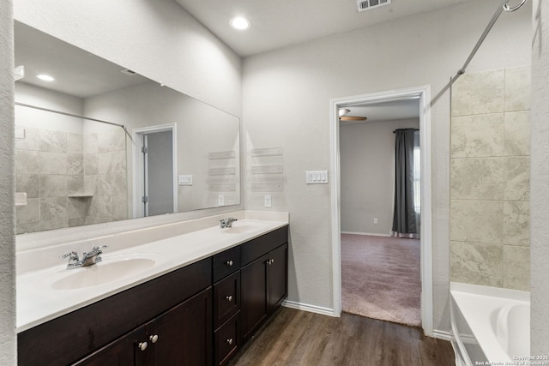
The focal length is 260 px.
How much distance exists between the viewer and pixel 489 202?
1840 millimetres

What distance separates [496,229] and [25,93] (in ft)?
9.52

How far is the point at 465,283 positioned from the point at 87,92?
280 cm

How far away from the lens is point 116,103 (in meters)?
1.55

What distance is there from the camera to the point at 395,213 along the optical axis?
211 inches

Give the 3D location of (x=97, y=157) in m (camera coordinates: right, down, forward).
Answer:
(-1.01, -0.15, 1.45)

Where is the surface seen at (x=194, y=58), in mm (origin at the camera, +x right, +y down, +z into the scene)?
(-662, -1027, 2111)

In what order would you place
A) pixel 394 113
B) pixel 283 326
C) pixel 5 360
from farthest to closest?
1. pixel 394 113
2. pixel 283 326
3. pixel 5 360

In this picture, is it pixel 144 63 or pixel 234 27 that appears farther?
pixel 234 27

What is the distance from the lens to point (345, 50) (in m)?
2.31

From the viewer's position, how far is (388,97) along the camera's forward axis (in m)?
2.17

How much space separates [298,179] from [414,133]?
12.9ft

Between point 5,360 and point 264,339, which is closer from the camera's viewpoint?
point 5,360

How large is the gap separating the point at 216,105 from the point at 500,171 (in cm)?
231

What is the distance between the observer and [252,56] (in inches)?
106

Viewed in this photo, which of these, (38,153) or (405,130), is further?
(405,130)

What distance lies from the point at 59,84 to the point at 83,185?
1.73 feet

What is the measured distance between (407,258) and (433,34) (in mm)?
3120

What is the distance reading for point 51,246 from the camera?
1218 mm

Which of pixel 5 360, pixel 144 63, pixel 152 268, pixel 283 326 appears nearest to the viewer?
pixel 5 360

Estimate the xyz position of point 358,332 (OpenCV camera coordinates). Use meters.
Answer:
(0.69, 1.21, 2.08)

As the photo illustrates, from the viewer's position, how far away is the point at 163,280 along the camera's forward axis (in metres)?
1.16

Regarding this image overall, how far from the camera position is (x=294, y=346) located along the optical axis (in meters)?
1.89
